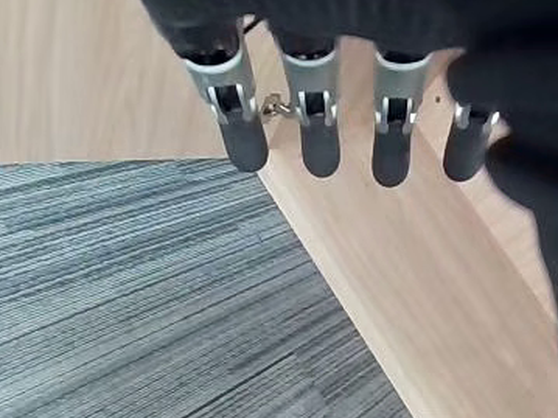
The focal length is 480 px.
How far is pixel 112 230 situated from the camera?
651 millimetres

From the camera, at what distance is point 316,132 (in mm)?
179

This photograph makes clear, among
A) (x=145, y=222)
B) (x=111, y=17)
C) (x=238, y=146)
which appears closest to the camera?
(x=238, y=146)

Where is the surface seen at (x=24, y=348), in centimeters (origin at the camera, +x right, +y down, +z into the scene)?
(-27.7, 15.5, 55.3)

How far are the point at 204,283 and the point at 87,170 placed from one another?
211 mm

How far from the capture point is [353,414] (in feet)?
2.039

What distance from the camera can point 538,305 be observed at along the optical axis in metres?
0.702

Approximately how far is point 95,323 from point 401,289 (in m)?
0.389

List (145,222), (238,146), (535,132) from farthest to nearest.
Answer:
(145,222) → (238,146) → (535,132)

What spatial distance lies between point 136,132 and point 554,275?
608 millimetres

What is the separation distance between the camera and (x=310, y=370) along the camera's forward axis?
2.083 ft

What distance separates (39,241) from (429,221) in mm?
521

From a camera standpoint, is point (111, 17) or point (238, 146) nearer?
point (238, 146)

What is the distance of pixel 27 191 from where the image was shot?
0.642 metres

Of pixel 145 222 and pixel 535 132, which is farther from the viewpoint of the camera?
pixel 145 222

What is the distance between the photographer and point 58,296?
0.591 meters

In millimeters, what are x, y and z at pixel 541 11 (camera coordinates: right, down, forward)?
(27, -20, 51)

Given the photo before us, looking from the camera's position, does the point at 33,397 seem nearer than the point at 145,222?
Yes

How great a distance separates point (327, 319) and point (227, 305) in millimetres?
144

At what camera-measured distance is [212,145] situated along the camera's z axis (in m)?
0.700

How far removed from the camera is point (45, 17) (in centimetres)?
45.1

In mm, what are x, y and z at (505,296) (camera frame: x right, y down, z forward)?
(342, 130, 692)

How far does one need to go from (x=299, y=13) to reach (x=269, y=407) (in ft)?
1.922
